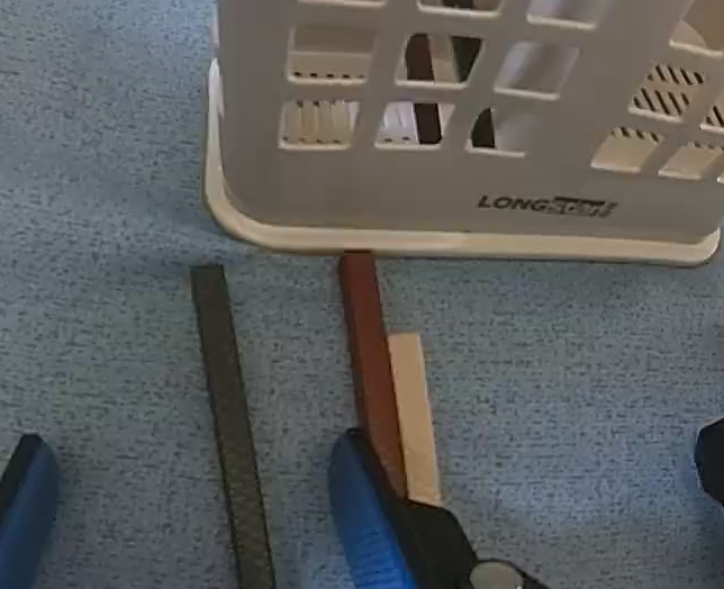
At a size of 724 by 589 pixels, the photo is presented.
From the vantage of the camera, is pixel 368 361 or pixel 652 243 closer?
pixel 368 361

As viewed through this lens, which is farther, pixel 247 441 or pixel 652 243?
pixel 652 243

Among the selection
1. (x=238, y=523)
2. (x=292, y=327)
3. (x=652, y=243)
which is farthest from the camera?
(x=652, y=243)

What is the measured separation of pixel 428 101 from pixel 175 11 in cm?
8.5

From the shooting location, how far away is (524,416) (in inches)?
5.38

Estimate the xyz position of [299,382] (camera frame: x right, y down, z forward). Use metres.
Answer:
(-0.012, 0.017, 0.129)

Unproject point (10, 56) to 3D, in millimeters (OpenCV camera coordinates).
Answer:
(-83, -59, 146)

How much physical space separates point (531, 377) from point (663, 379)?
3.6 centimetres

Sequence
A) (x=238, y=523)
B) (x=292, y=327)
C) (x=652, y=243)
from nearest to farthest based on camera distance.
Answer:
(x=238, y=523)
(x=292, y=327)
(x=652, y=243)

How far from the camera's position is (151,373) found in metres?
0.123

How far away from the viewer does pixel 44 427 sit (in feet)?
0.371

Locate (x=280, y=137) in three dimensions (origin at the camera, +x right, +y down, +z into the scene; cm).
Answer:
(-1.5, -2.9, 12.5)

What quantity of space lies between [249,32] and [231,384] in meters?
0.062

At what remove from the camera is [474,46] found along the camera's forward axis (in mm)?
113

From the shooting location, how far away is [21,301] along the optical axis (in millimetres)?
122

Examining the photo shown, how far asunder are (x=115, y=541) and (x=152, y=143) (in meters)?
0.085

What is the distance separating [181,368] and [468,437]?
5.7 cm

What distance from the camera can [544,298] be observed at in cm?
15.0

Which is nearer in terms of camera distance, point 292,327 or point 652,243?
point 292,327

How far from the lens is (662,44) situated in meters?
0.109

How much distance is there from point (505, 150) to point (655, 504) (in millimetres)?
80

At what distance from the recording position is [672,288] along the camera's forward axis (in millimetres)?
160

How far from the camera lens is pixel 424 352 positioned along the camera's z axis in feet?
0.453
